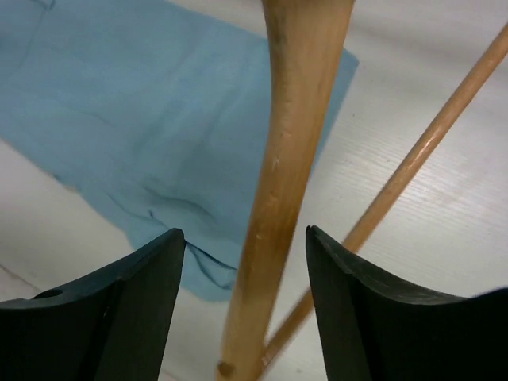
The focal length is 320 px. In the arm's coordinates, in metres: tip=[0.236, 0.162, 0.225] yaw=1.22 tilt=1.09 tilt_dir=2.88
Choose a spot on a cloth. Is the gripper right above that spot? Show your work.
Cloth: pixel (136, 99)
Going straight down, the gripper lands at: (284, 247)
Offset right in the image ≈ -0.169 m
Offset up in the image ≈ 0.177 m
Image right, in the arm's axes = (cos(yaw), sin(yaw)) = (cos(1.22), sin(1.22)) = (0.344, 0.939)
Image up, in the arm's axes = (-sin(yaw), cos(yaw)) = (-0.939, 0.344)
Move = offset right × image right + offset up × image up = -0.169 × (0.344, 0.939) + 0.177 × (-0.939, 0.344) = (-0.224, -0.098) m
Goal = tip + move = (0.236, 0.162) + (-0.224, -0.098) = (0.012, 0.064) m
Distance to move = √((-0.224)² + (-0.098)²) = 0.244 m
Lined up (within 0.02 m)? 0.244 ≥ 0.02, so no
